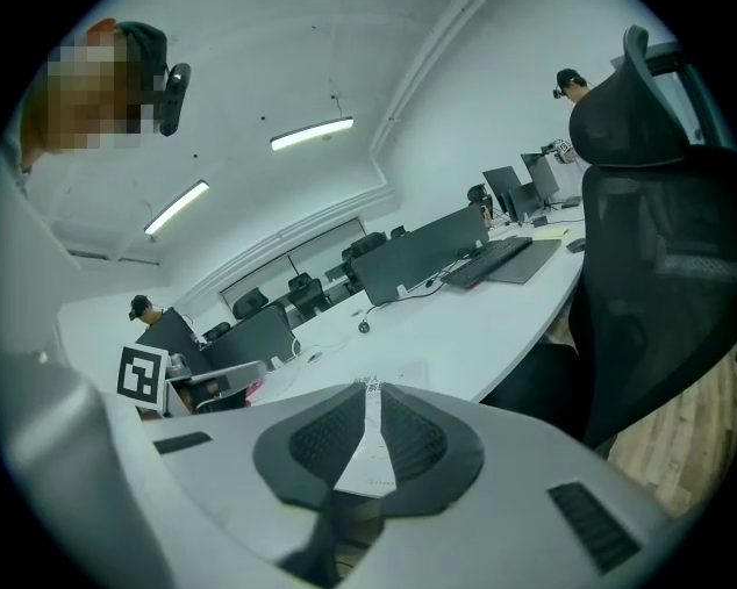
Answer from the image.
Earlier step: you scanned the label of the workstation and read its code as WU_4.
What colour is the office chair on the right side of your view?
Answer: Black
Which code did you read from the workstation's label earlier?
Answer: WU_4
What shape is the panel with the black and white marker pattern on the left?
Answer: The marker panel is roughly square.
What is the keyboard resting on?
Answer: The white desk
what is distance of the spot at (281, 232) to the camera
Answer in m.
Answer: 2.90 metres
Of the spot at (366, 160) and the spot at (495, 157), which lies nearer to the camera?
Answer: the spot at (495, 157)
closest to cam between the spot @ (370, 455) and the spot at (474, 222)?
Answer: the spot @ (370, 455)
